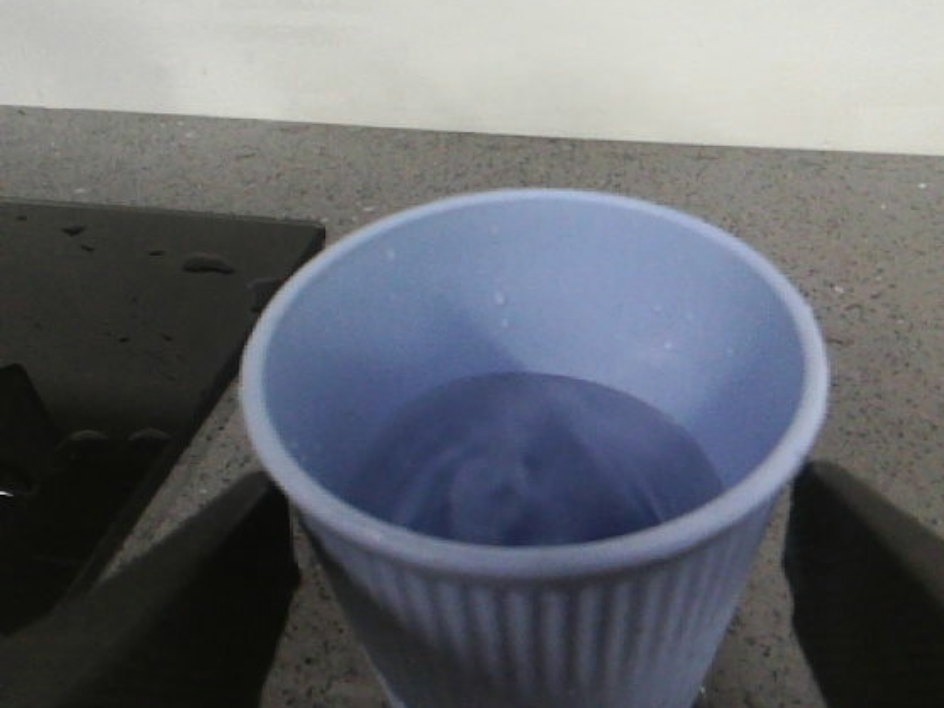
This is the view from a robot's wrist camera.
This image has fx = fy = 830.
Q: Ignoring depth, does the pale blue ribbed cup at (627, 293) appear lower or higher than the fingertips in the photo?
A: In the photo, the pale blue ribbed cup at (627, 293) appears higher than the fingertips.
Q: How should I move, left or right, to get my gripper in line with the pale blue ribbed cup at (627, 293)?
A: Hmm, right.
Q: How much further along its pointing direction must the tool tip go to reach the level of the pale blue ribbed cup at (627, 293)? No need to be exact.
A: 0.02 meters.
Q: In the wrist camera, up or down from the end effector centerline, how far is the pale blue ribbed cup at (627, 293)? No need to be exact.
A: About 0.03 meters up.
